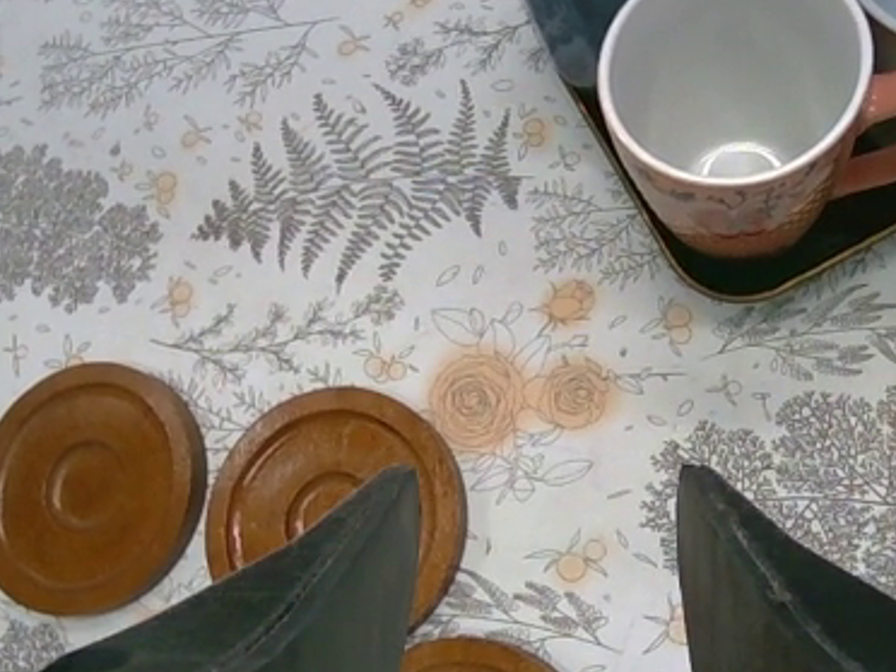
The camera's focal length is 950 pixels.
Of right or left, which half of the picture lacks the reddish-brown coaster at 90,475?
A: left
B: right
Answer:
B
Is the dark tray at 861,220 closest to the right or left edge of the photo?
A: left
B: right
Answer:
B
